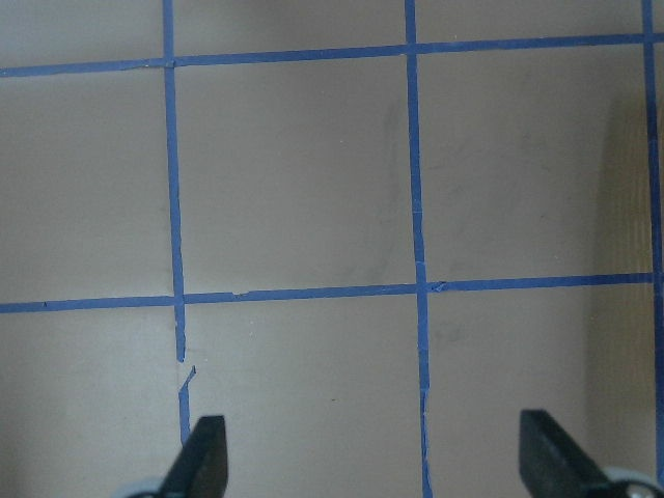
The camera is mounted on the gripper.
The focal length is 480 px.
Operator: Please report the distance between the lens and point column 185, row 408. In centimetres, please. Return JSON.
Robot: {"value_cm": 48.7}
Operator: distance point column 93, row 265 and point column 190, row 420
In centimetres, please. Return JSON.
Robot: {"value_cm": 18.5}
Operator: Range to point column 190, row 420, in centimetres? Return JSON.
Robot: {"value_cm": 48.7}
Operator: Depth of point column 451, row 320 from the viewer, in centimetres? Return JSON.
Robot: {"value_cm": 48.1}
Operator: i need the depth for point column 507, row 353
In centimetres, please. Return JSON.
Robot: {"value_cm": 48.1}
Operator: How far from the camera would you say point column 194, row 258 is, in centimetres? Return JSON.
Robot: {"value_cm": 48.5}
